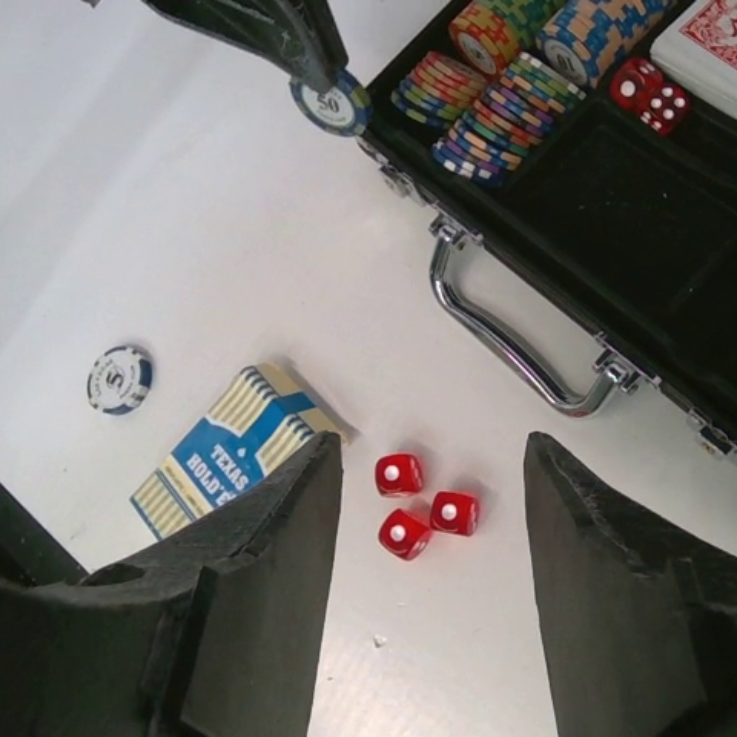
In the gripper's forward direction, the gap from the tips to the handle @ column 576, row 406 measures 0.090 metres.
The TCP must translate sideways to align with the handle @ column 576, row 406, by 0.062 metres to the right.
